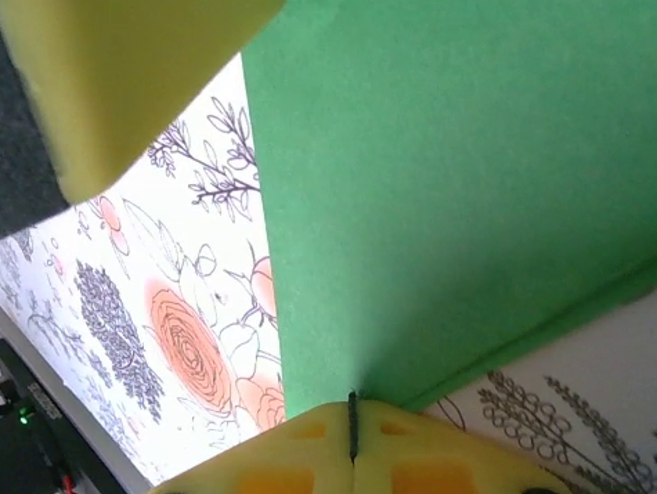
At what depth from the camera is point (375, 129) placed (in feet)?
0.223

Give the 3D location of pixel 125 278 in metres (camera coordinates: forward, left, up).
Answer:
(0.162, 0.060, -0.009)

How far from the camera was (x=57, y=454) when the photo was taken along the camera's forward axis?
13.68 inches

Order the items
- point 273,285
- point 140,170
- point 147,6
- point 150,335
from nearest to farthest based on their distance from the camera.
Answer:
1. point 147,6
2. point 273,285
3. point 140,170
4. point 150,335

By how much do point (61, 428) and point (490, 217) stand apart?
35.3cm

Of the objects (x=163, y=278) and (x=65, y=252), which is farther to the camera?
(x=65, y=252)

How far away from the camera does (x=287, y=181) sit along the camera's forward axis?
86 mm

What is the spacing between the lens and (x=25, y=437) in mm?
349

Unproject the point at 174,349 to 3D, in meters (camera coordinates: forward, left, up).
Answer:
(0.155, 0.043, -0.029)

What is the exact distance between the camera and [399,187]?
0.069 metres

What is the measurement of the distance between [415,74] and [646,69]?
24 mm

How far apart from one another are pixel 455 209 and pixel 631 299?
0.069 ft

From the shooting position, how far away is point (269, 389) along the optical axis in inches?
4.77

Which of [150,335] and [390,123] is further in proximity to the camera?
[150,335]

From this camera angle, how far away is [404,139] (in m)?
0.065

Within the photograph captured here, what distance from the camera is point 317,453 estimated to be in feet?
0.240

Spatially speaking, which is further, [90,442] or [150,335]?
[90,442]

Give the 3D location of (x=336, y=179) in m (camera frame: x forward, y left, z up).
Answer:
(0.077, -0.001, 0.010)

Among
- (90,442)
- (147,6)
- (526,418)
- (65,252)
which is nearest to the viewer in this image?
(147,6)

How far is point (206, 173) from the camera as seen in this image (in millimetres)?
103

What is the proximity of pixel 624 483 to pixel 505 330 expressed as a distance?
2.2 cm
